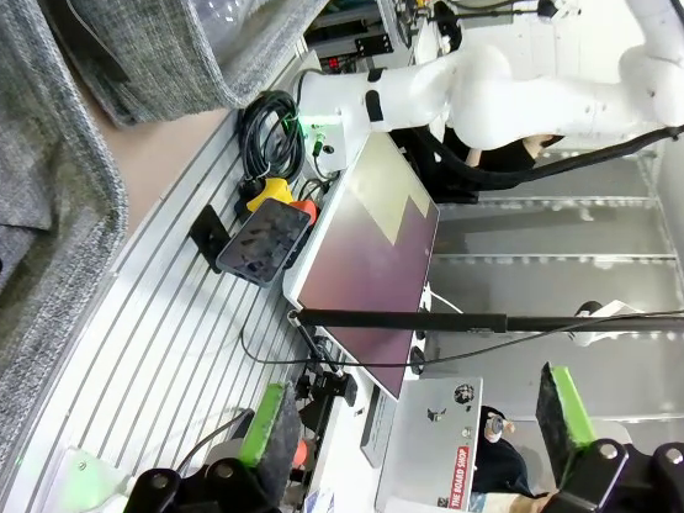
In camera coordinates, the point at x=556, y=52 has a depth of 2772 mm.
The estimated depth of the point at x=163, y=265 from the camera is 500 mm.
The distance between the lens and the point at x=340, y=306 is 799 mm.
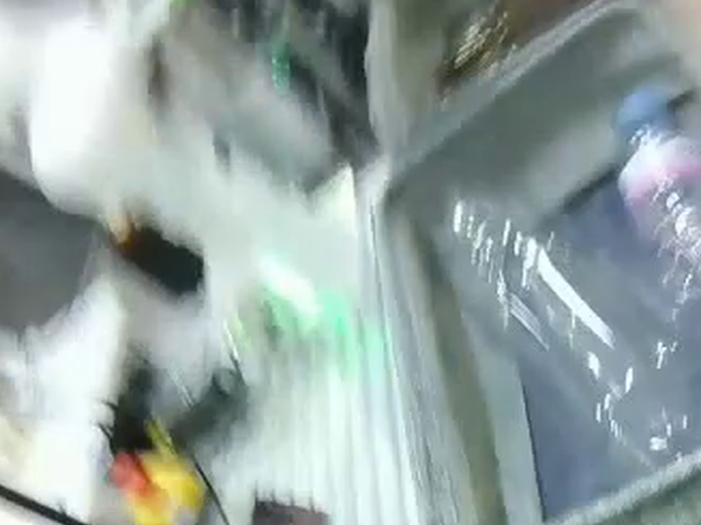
In camera coordinates, the point at x=470, y=191 has a depth of 535 mm.
The estimated depth of the point at x=226, y=172 from the camera is 837 mm.
The distance between the lens and the point at x=607, y=191 is 490 mm.
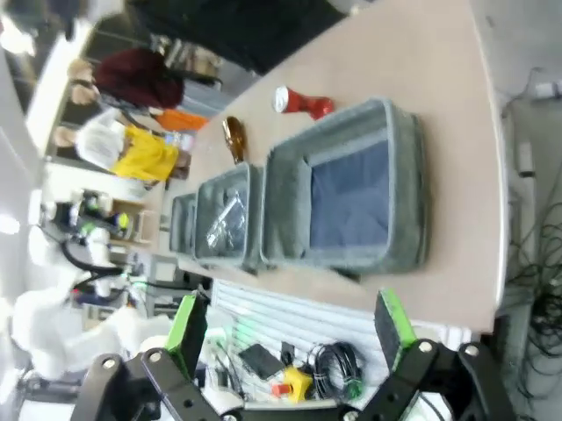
In camera coordinates, the point at x=29, y=57 has a depth of 3685 mm.
The estimated depth of the point at x=357, y=199 from the camera is 501 mm.
The distance between the lens and the point at x=196, y=107 is 2303 mm.
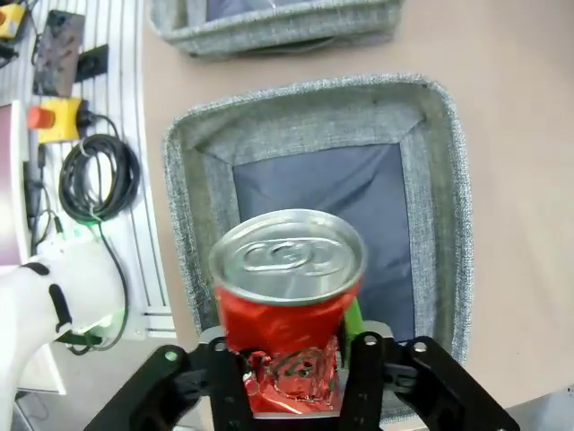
In camera coordinates, the point at x=45, y=41 has a depth of 346 mm.
The estimated depth of the point at x=266, y=33 from the camera is 234 mm.
The distance between the lens and the point at x=186, y=16 is 272 mm.
